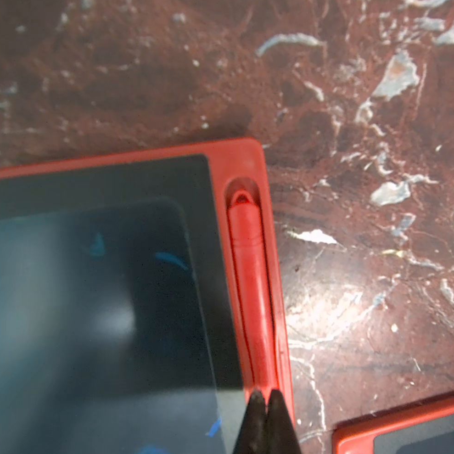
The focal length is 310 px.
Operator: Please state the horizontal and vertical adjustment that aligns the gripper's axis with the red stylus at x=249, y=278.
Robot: 5 mm to the left, 34 mm up
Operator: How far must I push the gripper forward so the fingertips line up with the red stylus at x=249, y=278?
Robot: 13 mm
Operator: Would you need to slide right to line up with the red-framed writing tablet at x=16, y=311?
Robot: No
